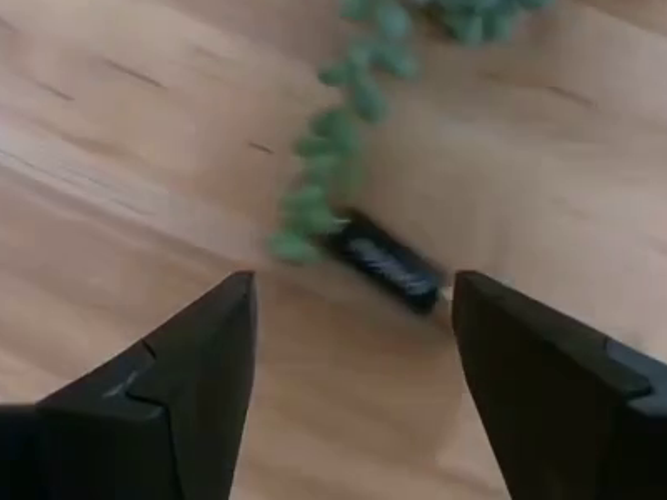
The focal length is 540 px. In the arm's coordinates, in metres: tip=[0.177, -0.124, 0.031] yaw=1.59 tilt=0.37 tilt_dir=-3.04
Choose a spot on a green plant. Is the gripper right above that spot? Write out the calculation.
Green plant: at (336, 150)
Going straight down, the gripper lands at: (355, 273)
Offset right in the picture ≈ -0.005 m
Offset up in the picture ≈ 0.033 m
Picture right, in the arm's axes = (cos(yaw), sin(yaw)) = (cos(1.59), sin(1.59)) = (-0.019, 1.000)
Picture up, in the arm's axes = (-sin(yaw), cos(yaw)) = (-1.000, -0.019)
Move = offset right × picture right + offset up × picture up = -0.005 × (-0.019, 1.000) + 0.033 × (-1.000, -0.019) = (-0.033, -0.006) m
Goal = tip + move = (0.177, -0.124) + (-0.033, -0.006) = (0.144, -0.130) m
Distance to move = √((-0.033)² + (-0.006)²) = 0.034 m
Lined up (within 0.02 m)? 0.034 ≥ 0.02, so no
